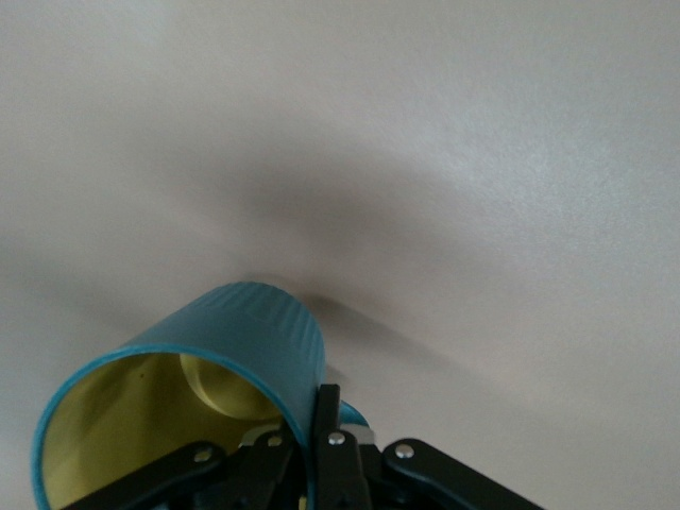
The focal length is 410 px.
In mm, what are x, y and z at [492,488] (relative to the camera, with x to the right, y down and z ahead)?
(35, 53, 94)

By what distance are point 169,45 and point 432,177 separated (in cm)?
14.7

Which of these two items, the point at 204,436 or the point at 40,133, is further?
the point at 40,133

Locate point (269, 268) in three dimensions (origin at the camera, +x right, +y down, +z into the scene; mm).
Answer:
(-39, 6, 221)

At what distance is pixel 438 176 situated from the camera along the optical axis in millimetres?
198

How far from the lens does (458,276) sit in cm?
20.6

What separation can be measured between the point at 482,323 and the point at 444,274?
32 mm

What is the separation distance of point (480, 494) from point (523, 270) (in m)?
0.132

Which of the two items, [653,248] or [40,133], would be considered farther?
[40,133]

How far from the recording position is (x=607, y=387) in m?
0.206

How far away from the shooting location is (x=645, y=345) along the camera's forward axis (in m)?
0.199

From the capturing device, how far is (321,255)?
21.5 centimetres

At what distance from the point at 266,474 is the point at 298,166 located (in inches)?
5.77

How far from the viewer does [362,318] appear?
21.9 centimetres

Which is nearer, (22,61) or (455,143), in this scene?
(455,143)

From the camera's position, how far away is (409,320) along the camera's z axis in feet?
0.705

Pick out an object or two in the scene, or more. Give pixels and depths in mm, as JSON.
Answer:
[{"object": "cup", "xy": [222, 361], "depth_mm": 119}]

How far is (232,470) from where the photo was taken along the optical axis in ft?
0.363
